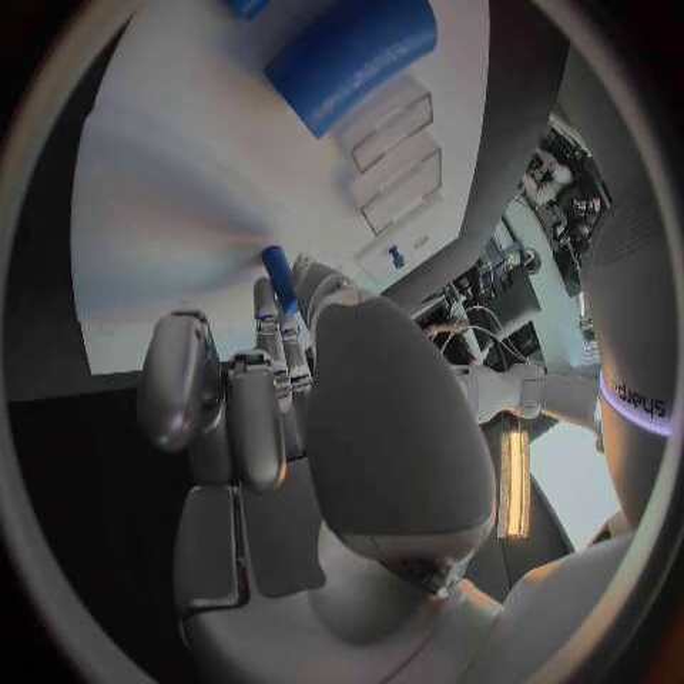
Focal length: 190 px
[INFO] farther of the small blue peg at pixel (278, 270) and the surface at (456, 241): The surface at (456, 241)
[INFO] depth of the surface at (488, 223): 11.7 in
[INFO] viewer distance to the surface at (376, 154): 3.7 in
